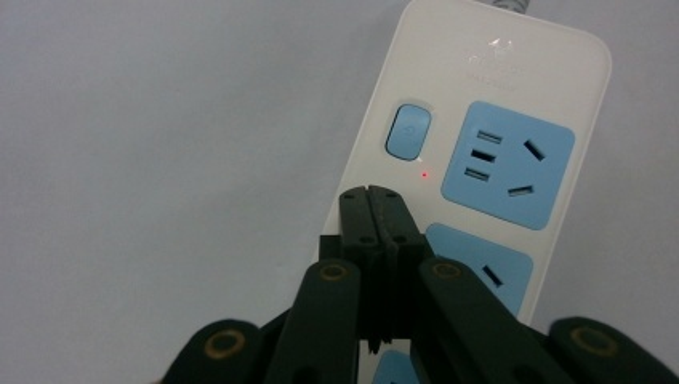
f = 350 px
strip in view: Yes.
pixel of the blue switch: (409, 133)
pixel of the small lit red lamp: (425, 173)
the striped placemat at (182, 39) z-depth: No striped placemat in view.
